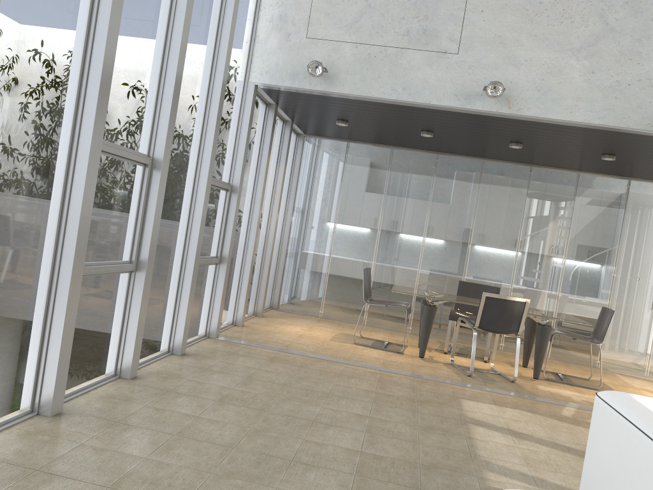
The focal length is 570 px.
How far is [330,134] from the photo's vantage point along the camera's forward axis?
823cm

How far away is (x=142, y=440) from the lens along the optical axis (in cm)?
309

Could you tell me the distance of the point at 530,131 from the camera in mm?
6052

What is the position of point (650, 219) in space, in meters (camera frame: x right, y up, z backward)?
(4.50, 0.36, -7.87)

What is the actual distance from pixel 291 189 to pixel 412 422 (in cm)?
505

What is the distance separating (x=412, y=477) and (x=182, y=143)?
3.07 meters

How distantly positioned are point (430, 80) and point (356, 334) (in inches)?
139

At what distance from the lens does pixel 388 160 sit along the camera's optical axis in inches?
332

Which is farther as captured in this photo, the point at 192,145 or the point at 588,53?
the point at 588,53

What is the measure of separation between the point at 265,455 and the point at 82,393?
1.35 m

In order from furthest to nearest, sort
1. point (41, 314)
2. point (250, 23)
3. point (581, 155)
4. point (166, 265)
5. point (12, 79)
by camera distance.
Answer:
1. point (581, 155)
2. point (250, 23)
3. point (166, 265)
4. point (41, 314)
5. point (12, 79)

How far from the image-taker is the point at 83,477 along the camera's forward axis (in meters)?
2.59

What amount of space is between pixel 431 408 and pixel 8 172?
3.47 metres

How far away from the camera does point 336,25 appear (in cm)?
574

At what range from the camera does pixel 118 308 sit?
4014mm

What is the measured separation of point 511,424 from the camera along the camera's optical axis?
4.51 meters

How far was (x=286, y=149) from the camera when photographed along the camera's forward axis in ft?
25.2

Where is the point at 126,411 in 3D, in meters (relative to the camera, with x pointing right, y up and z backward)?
(-1.23, -1.02, -3.48)

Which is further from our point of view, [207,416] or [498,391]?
[498,391]

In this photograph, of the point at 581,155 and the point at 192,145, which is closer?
the point at 192,145

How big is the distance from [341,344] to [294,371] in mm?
1660

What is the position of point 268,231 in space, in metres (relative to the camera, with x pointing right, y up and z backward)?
(-0.79, 0.19, -7.71)

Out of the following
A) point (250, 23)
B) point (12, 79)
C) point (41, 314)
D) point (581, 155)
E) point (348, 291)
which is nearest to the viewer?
point (12, 79)
